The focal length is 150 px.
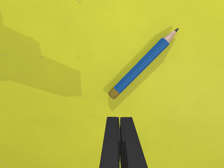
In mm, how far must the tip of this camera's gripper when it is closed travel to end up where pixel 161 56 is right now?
81

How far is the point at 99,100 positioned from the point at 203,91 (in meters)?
0.110

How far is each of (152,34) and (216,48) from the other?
2.57 inches

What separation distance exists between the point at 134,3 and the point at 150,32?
0.028 metres

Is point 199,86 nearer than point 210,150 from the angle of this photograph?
Yes

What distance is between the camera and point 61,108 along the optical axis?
15.2 cm

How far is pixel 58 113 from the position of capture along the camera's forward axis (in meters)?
0.153

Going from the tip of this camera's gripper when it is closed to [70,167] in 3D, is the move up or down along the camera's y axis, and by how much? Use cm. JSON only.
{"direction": "down", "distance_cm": 6.8}

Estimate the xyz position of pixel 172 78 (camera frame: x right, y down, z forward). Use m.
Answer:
(0.061, -0.006, 0.147)

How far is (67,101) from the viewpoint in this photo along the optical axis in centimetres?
14.9

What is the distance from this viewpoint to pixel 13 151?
166mm

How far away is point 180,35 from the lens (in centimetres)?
13.4

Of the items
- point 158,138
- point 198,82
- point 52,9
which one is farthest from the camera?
point 158,138

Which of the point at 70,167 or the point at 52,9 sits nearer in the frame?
the point at 52,9

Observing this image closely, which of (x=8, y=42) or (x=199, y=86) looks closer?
(x=8, y=42)

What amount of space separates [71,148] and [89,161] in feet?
0.095

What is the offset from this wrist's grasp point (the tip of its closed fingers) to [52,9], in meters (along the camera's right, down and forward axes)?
(-0.055, -0.096, 0.017)

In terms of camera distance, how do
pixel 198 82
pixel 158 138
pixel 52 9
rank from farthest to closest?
pixel 158 138 → pixel 198 82 → pixel 52 9

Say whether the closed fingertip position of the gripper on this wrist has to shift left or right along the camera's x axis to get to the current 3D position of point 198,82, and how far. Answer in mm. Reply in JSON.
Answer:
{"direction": "right", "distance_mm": 84}

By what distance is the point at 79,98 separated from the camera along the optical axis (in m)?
0.149

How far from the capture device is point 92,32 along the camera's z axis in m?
0.129

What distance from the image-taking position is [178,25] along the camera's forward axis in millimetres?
131

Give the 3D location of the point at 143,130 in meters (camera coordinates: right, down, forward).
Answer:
(0.036, 0.052, 0.166)

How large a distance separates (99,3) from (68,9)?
26mm

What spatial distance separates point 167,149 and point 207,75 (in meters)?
0.098

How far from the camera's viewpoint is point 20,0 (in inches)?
4.67

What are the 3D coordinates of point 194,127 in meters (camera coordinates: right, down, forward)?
(0.095, 0.050, 0.168)
